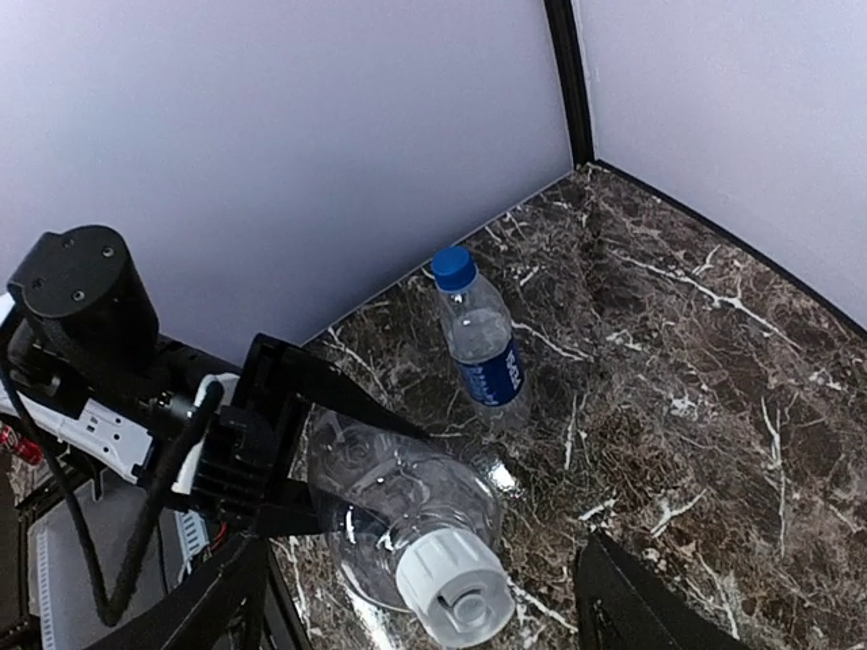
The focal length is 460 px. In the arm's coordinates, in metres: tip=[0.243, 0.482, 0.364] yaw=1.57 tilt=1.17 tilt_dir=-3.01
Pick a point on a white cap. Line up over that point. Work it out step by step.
White cap: at (453, 581)
Spot straight below the gripper: (455, 580)
Offset right in the picture ≈ -0.001 m
Offset up in the picture ≈ 0.000 m
Picture right, in the arm's axes = (cos(yaw), sin(yaw)) = (cos(1.57), sin(1.57)) = (0.001, 1.000)
Picture up, in the arm's axes = (-sin(yaw), cos(yaw)) = (-1.000, 0.001)
Move = offset right × picture right + offset up × picture up = -0.001 × (0.001, 1.000) + 0.000 × (-1.000, 0.001) = (0.000, -0.001) m
Goal = tip + move = (0.243, 0.482) + (0.000, -0.001) = (0.243, 0.481) m
Distance to move = √(0.000² + (-0.001)²) = 0.001 m
Lined up already (within 0.02 m)? 0.001 < 0.02, so yes
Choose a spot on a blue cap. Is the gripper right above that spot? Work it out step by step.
Blue cap: at (453, 264)
Spot straight below the gripper: (455, 580)
Offset right in the picture ≈ -0.014 m
Offset up in the picture ≈ 0.220 m
Picture right, in the arm's axes = (cos(yaw), sin(yaw)) = (cos(1.57), sin(1.57)) = (0.001, 1.000)
Picture up, in the arm's axes = (-sin(yaw), cos(yaw)) = (-1.000, 0.001)
Move = offset right × picture right + offset up × picture up = -0.014 × (0.001, 1.000) + 0.220 × (-1.000, 0.001) = (-0.220, -0.014) m
Goal = tip + move = (0.243, 0.482) + (-0.220, -0.014) = (0.023, 0.468) m
Distance to move = √((-0.220)² + (-0.014)²) = 0.220 m
Lined up (within 0.02 m)? 0.220 ≥ 0.02, so no
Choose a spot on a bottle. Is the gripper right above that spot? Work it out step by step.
Bottle: at (474, 312)
Spot straight below the gripper: (455, 580)
Offset right in the picture ≈ -0.008 m, ignoring height (the point only appears right of the landing spot because of the viewpoint)
Offset up in the picture ≈ 0.210 m
Picture right, in the arm's axes = (cos(yaw), sin(yaw)) = (cos(1.57), sin(1.57)) = (0.001, 1.000)
Picture up, in the arm's axes = (-sin(yaw), cos(yaw)) = (-1.000, 0.001)
Move = offset right × picture right + offset up × picture up = -0.008 × (0.001, 1.000) + 0.210 × (-1.000, 0.001) = (-0.210, -0.008) m
Goal = tip + move = (0.243, 0.482) + (-0.210, -0.008) = (0.033, 0.474) m
Distance to move = √((-0.210)² + (-0.008)²) = 0.210 m
Lined up (within 0.02 m)? 0.210 ≥ 0.02, so no
